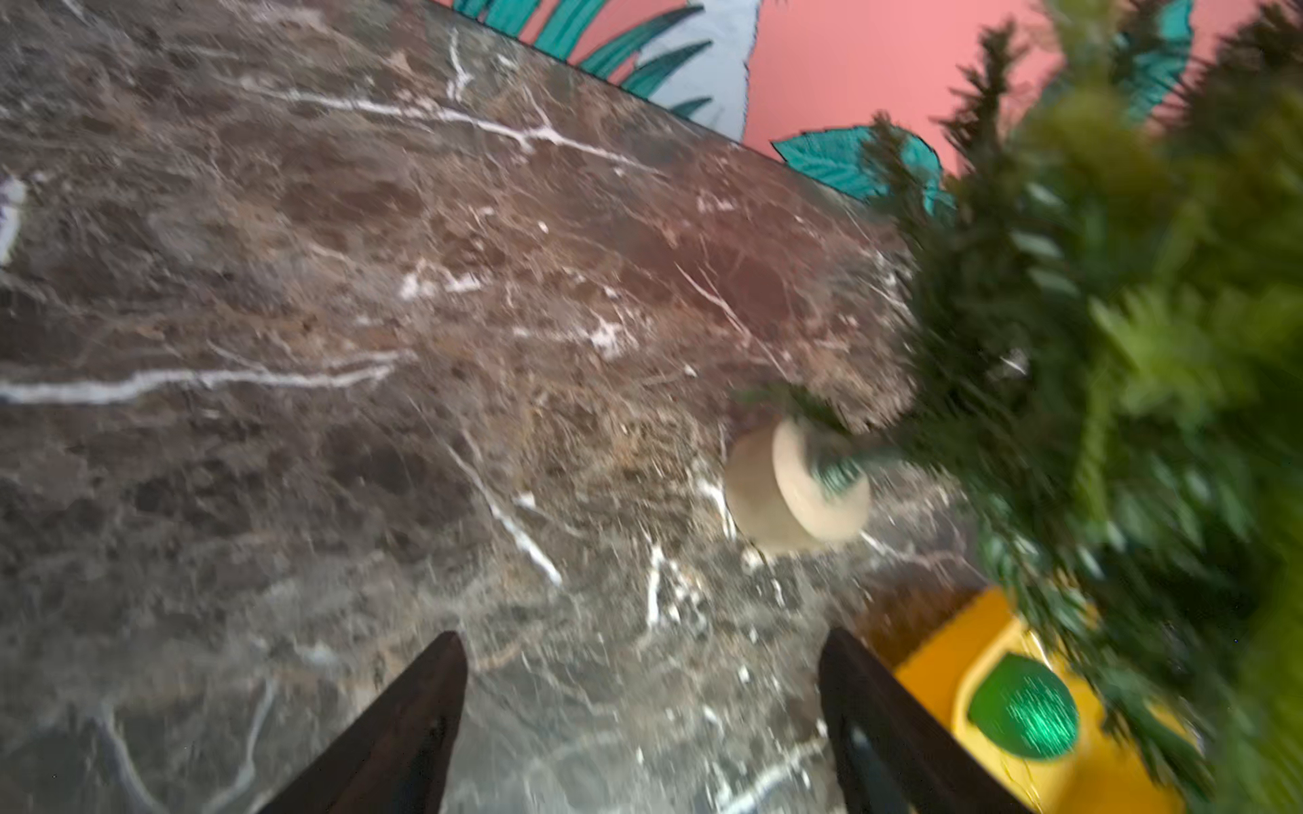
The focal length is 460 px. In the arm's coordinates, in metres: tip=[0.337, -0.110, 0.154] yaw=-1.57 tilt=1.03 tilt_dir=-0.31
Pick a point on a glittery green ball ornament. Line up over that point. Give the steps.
Glittery green ball ornament: pixel (1025, 707)
Spot straight below the gripper: (501, 653)
Error right in the picture ≈ 0.303 m
Error up in the picture ≈ -0.028 m
Picture right, in the arm's axes = (cos(yaw), sin(yaw)) = (cos(-1.57), sin(-1.57)) = (0.001, -1.000)
Picture up, in the arm's axes = (-sin(yaw), cos(yaw)) = (1.000, 0.001)
Move = error right × picture right + error up × picture up = 0.303 × (0.001, -1.000) + (-0.028) × (1.000, 0.001) = (-0.028, -0.303) m
Target = tip + move = (0.337, -0.110) + (-0.028, -0.303) = (0.309, -0.413) m
Distance to move = √((-0.028)² + (-0.303)²) = 0.304 m
Lined up before moving (within 0.02 m)? 0.304 ≥ 0.02, so no
